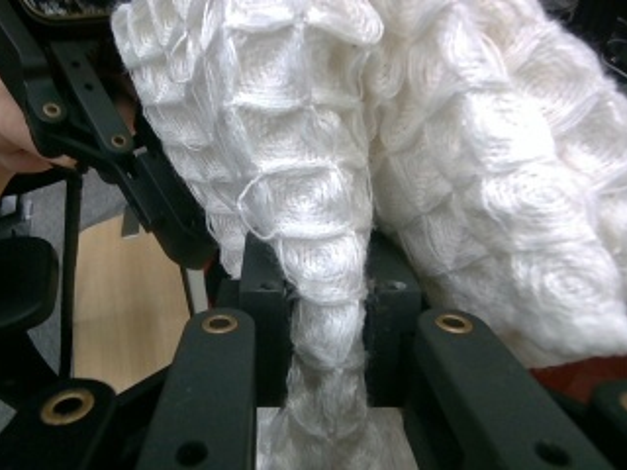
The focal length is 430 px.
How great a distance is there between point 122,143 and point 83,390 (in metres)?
0.129

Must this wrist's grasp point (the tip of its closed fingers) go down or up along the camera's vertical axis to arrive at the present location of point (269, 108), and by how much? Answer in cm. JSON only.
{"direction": "up", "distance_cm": 2.7}

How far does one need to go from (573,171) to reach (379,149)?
31 mm

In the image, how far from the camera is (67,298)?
1.272 ft

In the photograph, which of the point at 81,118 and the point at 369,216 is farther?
the point at 81,118

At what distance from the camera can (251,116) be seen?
70 mm

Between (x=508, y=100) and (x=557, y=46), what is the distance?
0.54 inches

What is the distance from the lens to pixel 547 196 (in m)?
0.067

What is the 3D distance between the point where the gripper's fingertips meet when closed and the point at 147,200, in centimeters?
8.7

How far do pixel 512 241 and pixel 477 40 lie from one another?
0.105ft

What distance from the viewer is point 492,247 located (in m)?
0.073

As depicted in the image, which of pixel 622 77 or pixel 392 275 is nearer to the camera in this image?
pixel 392 275

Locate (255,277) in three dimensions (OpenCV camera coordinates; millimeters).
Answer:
(-11, 8, 79)

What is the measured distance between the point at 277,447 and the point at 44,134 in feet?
0.482

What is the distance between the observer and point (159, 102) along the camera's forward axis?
0.082 m

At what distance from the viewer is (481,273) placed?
7.8 cm

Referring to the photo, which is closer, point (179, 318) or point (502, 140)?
point (502, 140)

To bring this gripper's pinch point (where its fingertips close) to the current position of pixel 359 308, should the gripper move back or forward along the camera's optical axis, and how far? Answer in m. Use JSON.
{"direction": "back", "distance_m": 0.034}

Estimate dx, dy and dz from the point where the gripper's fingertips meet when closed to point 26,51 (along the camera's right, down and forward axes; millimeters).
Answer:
(-108, -76, 40)

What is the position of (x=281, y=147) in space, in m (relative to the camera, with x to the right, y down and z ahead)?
(-0.006, -0.015, 0.073)

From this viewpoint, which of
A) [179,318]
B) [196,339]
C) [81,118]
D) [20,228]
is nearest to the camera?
[196,339]

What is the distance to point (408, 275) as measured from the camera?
8.1cm

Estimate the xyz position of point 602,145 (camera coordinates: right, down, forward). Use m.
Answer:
(0.046, -0.014, 0.072)

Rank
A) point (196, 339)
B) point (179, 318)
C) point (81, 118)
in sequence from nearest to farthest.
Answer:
point (196, 339) < point (81, 118) < point (179, 318)

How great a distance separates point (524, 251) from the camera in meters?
0.070

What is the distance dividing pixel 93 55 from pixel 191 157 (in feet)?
0.404

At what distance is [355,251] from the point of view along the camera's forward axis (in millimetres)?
78
